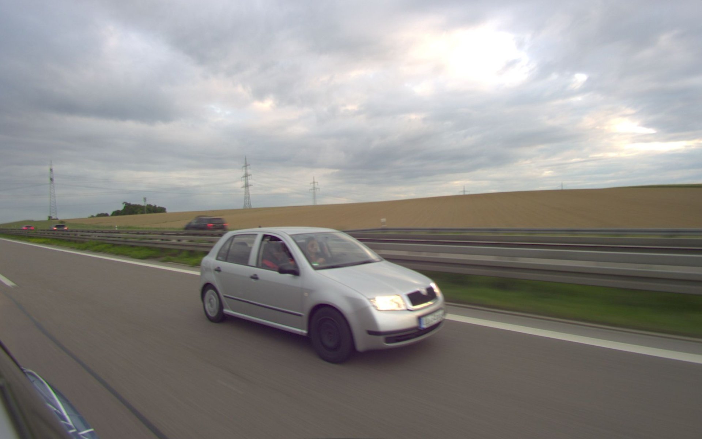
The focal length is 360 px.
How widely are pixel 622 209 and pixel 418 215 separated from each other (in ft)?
114

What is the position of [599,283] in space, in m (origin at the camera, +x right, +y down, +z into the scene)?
(4.03, 1.01, 5.81)

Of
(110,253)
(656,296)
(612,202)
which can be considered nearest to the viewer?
(656,296)

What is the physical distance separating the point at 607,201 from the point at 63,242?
93155mm

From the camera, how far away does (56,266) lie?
13791mm

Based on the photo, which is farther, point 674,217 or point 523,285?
point 674,217

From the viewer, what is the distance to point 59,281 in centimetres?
989

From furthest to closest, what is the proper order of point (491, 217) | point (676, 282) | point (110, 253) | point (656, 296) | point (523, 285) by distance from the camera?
point (491, 217) > point (110, 253) > point (523, 285) > point (656, 296) > point (676, 282)

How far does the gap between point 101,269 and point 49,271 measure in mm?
1478

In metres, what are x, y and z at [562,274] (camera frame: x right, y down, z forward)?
(3.66, 0.92, 6.15)

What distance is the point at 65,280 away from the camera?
9.90 metres

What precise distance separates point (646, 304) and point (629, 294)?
51 cm

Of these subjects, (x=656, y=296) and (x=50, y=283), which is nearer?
(x=656, y=296)

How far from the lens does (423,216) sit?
244ft

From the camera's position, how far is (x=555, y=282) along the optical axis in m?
6.66

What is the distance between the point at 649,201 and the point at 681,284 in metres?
84.2

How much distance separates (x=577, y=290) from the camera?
20.8 feet

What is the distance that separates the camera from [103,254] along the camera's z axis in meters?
19.3

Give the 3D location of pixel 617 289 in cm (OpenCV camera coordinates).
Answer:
(457, 116, 613)

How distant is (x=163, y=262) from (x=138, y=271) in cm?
265

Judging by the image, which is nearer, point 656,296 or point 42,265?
point 656,296

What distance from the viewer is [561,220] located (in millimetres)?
51802

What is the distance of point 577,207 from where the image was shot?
228ft
